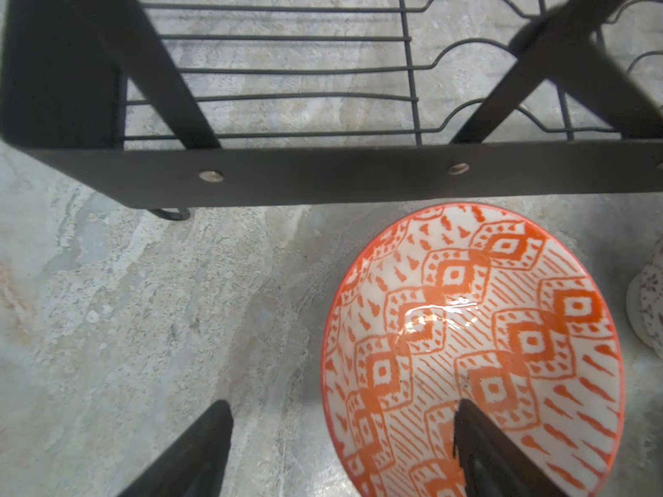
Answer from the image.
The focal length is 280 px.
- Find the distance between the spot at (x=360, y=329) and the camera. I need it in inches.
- Approximately 5.1 inches
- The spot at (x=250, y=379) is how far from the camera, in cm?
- Approximately 14.7 centimetres
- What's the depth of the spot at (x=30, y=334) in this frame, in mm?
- Approximately 146 millimetres
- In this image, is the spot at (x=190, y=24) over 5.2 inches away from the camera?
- Yes
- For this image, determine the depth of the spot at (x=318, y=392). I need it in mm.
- Approximately 147 millimetres
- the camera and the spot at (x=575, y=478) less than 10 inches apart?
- Yes
